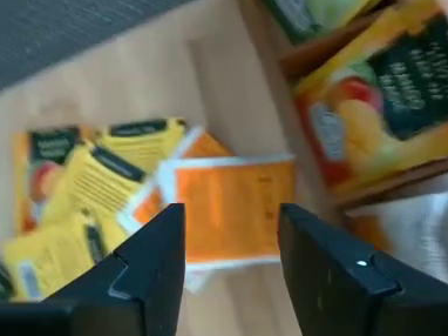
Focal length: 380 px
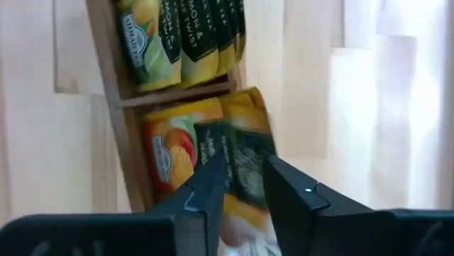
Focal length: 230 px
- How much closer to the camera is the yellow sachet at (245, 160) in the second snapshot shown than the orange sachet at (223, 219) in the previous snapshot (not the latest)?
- 5 in
